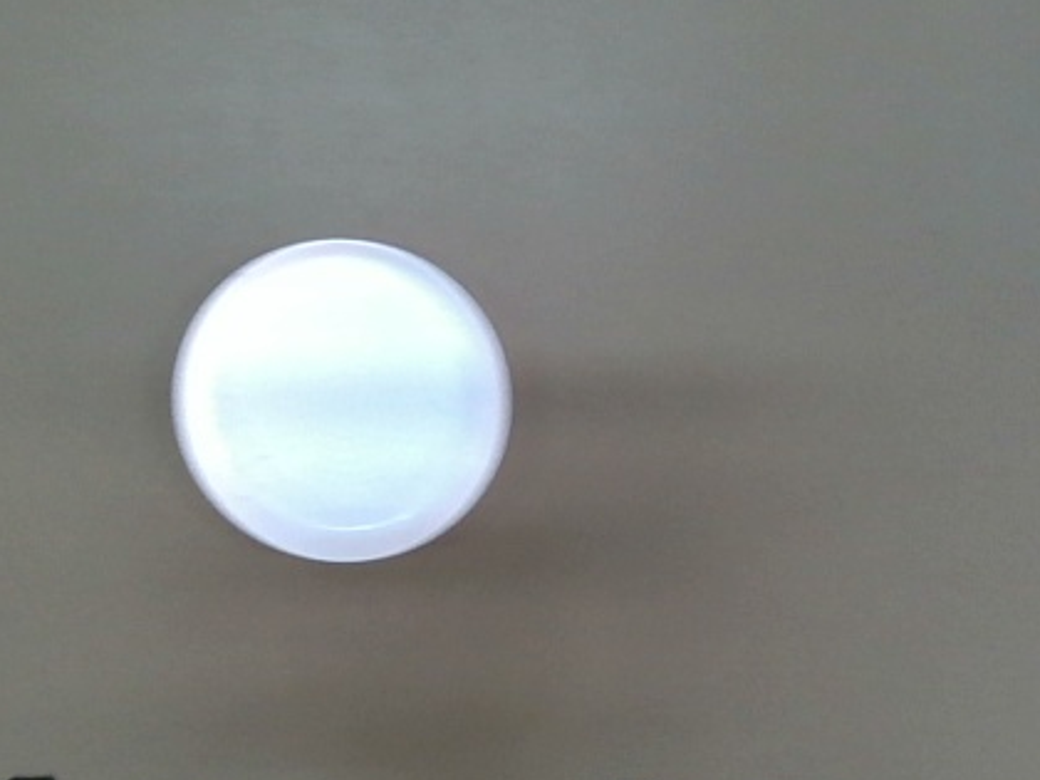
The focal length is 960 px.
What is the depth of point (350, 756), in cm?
61.2
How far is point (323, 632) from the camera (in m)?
0.593
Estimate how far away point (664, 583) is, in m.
0.581
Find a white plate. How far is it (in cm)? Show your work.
Position in the image: (345, 399)
Endpoints: (172, 402), (511, 402)
Span in the image = 511 - 172 = 339 px
Physical span ≈ 19.3 cm
Distance from the camera = focal length × physical span / span in the image = 960 × 19.3 / 339 = 54.7 cm
